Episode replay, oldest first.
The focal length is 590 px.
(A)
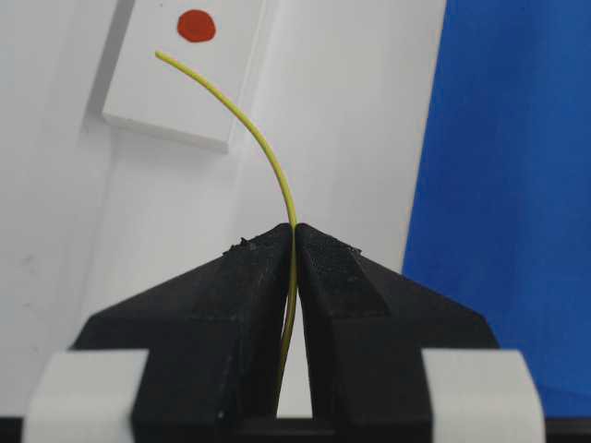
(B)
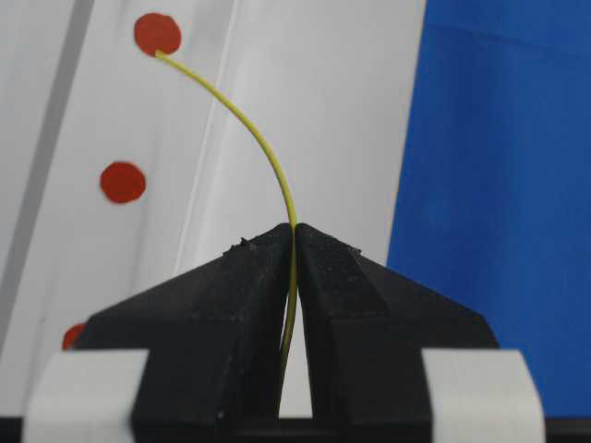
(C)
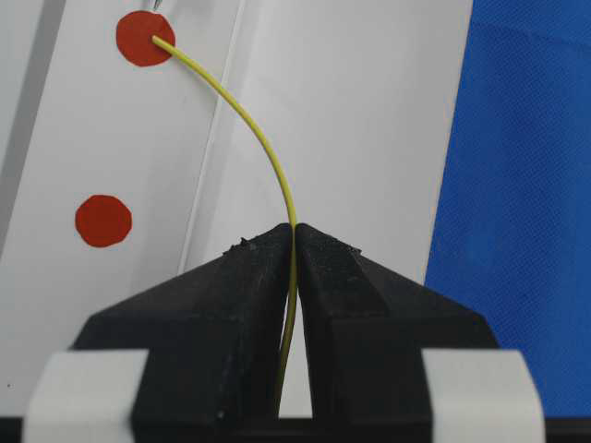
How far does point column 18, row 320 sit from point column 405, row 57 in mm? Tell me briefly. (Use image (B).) They're about 193 mm apart.
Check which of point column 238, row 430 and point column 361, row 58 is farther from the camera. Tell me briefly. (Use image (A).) Point column 361, row 58.
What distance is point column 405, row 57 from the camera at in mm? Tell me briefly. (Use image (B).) The depth is 262 mm.
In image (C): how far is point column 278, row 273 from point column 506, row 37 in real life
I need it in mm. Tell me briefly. approx 153 mm
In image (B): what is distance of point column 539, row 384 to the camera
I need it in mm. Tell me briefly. Depth: 254 mm.
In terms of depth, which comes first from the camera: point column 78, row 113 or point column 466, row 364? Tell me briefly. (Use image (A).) The closer one is point column 466, row 364.
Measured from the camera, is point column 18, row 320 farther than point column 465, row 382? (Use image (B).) yes
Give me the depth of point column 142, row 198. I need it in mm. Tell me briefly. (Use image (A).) The camera is 260 mm from point column 142, row 198.
